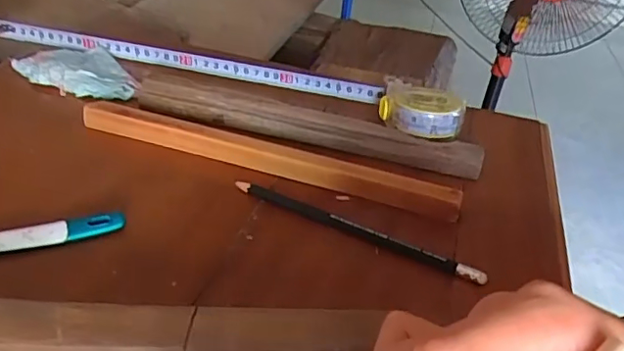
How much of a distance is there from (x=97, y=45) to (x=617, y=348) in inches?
20.76

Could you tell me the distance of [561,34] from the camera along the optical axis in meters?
1.25

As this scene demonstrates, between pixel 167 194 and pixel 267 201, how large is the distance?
0.222ft

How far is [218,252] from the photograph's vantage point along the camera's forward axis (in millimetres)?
331

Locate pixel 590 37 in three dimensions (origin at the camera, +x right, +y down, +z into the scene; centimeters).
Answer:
(64.7, -32.0, 125.2)

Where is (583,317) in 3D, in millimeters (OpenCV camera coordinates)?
(84, 44, 167)

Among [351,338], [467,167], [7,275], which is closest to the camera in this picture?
[351,338]

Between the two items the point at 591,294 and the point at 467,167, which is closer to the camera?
the point at 467,167

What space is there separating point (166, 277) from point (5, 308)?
0.270 ft

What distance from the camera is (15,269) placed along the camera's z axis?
0.997 ft

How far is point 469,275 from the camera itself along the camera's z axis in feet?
1.08

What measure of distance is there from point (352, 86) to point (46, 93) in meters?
0.27

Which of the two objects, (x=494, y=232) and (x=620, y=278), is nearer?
(x=494, y=232)

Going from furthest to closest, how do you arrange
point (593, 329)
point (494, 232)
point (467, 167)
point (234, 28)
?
point (234, 28) > point (467, 167) > point (494, 232) > point (593, 329)

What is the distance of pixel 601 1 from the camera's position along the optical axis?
3.886 feet

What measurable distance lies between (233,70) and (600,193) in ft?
5.12

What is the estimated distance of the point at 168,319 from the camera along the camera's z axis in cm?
25.6

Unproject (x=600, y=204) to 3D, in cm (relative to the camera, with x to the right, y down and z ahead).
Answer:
(90.0, 9.0, 167.9)

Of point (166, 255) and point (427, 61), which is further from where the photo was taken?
point (427, 61)

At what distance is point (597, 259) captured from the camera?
1.52m

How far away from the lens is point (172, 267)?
1.045 feet

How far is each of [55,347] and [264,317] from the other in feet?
0.30

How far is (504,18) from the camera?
1.40 m
